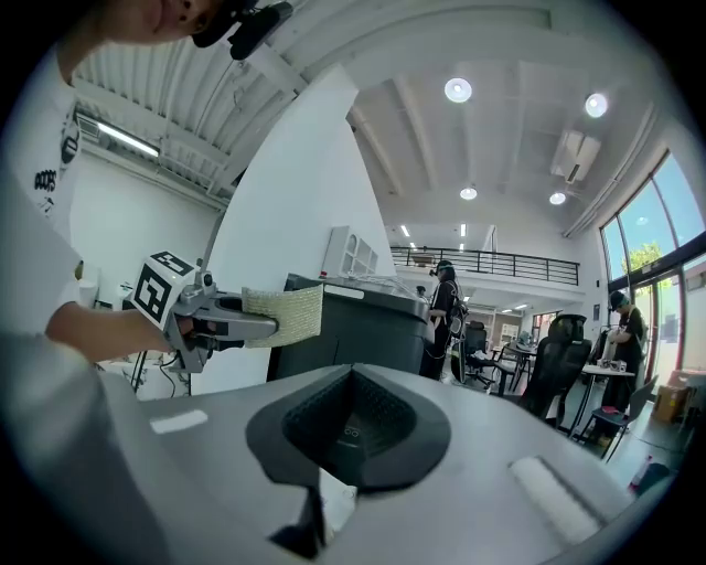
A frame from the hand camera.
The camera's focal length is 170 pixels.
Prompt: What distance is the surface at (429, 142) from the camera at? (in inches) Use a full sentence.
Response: In this image, the depth of the surface at (429, 142) is roughly 145.2 inches.

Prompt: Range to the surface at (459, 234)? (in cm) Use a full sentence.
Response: The surface at (459, 234) sits 512.3 centimeters from the camera.

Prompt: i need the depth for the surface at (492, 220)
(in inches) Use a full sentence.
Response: From the lens, the surface at (492, 220) is about 173.6 inches away.

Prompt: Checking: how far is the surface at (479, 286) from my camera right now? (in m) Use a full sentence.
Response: From the viewpoint of this photo, the surface at (479, 286) is 4.397 meters away.

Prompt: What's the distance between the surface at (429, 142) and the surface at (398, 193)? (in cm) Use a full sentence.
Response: The direct distance between the surface at (429, 142) and the surface at (398, 193) works out to 203.2 centimeters.

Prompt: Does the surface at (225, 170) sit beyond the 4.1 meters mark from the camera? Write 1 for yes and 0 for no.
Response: 0

